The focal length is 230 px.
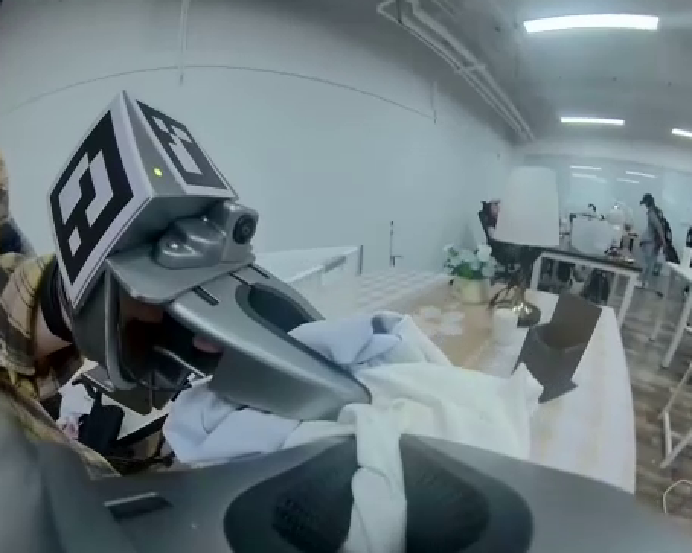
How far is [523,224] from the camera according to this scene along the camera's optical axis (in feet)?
1.359

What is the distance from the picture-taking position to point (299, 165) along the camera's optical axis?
161.5cm

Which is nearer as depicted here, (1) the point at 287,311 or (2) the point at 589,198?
(1) the point at 287,311

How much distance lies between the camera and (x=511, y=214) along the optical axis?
439 millimetres

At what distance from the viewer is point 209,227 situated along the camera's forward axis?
12.7 cm

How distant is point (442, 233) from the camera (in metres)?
2.890

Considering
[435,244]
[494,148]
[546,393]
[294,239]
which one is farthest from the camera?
[494,148]

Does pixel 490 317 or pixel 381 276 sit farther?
pixel 381 276

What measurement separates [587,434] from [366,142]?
7.435 ft

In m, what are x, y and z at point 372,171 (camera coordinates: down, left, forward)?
(-0.953, -0.217, 2.028)

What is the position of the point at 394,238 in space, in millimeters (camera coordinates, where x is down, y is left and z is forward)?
(-396, -480, 2323)

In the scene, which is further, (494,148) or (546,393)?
(494,148)

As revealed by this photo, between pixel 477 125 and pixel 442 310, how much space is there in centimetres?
404.9

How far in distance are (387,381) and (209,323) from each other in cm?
8.9

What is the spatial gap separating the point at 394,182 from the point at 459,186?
1.409m

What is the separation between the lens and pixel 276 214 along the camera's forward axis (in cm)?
157.4

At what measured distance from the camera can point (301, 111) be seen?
1.543 meters

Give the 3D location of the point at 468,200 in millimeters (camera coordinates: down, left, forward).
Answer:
(-1239, -1838, 3214)

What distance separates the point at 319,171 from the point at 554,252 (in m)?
1.839

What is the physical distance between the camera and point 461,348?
427mm

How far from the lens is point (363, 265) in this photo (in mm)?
2130

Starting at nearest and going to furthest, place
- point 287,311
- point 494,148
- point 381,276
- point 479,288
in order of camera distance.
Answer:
1. point 287,311
2. point 479,288
3. point 381,276
4. point 494,148

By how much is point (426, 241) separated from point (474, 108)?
257.4 cm
